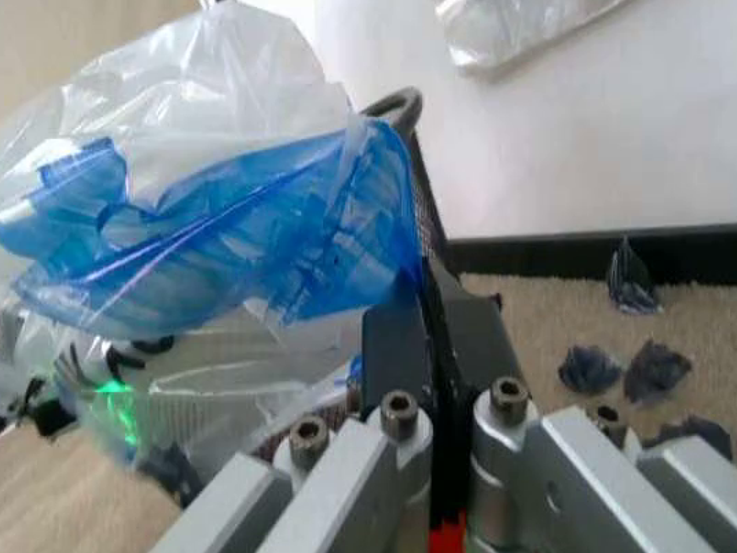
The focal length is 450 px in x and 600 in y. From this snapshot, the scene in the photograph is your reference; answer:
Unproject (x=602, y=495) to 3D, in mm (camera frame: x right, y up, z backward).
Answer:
(35, -25, -65)

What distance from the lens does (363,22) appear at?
710 mm

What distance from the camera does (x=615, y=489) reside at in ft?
0.215

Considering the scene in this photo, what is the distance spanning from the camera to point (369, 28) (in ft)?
2.301

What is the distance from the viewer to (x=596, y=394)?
1.371ft

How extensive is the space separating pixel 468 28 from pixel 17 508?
1355mm

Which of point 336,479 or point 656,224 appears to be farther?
point 656,224

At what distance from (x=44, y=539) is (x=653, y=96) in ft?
3.796

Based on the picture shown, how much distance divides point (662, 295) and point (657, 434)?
0.150 m

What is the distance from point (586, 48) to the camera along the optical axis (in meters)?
0.441

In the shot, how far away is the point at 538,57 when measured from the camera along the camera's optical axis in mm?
486

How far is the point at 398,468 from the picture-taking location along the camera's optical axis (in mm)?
84

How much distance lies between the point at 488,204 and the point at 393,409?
0.588 m

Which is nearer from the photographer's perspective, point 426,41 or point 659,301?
point 659,301

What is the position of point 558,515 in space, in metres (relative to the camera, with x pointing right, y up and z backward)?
(0.033, -0.031, -0.077)

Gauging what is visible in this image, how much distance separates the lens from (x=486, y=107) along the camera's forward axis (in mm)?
575

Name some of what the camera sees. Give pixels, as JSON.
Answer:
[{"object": "bag", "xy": [186, 186]}]

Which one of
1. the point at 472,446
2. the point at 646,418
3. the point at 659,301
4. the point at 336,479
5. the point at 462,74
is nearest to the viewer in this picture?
the point at 336,479
